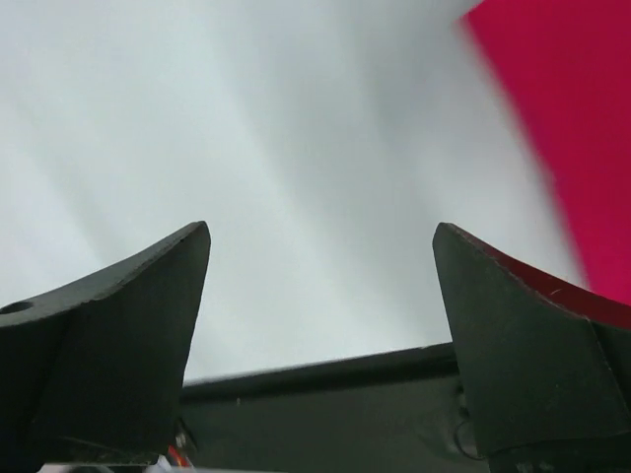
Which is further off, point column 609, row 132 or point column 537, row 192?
point column 537, row 192
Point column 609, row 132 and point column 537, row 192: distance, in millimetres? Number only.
56
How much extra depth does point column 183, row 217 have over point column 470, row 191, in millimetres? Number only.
112
